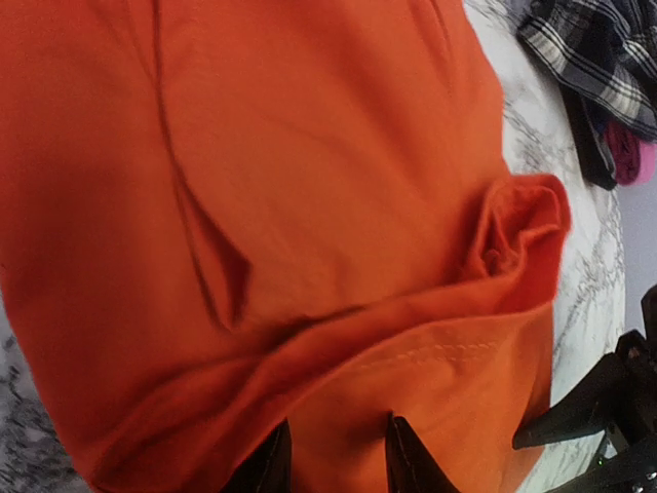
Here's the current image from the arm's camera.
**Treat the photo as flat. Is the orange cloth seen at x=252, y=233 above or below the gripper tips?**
above

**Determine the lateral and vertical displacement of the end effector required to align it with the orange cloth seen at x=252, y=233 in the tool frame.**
left 2.3 cm; up 5.4 cm

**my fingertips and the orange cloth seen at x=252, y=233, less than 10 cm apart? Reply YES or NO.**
YES

